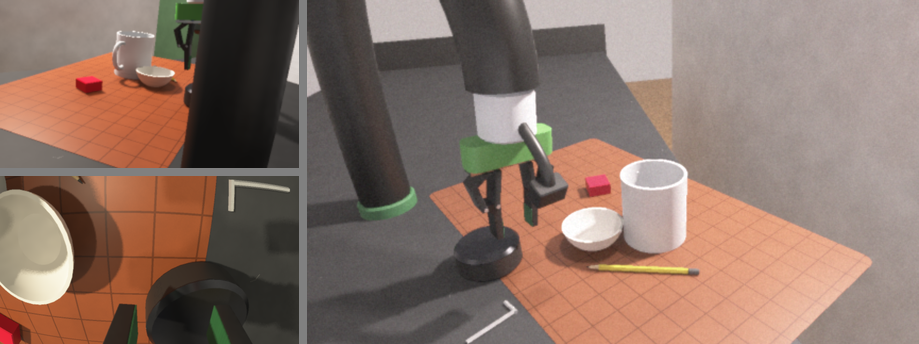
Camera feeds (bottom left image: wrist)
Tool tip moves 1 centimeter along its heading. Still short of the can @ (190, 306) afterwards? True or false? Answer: True
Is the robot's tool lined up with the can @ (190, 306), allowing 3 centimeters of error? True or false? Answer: True
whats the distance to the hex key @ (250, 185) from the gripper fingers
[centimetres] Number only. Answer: 11.0
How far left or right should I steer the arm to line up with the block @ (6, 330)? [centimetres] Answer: 18.6 left
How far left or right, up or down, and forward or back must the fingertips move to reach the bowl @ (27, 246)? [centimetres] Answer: 11.7 left, 2.8 up, 4.3 forward
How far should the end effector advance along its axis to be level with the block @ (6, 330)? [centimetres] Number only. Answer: 2.7
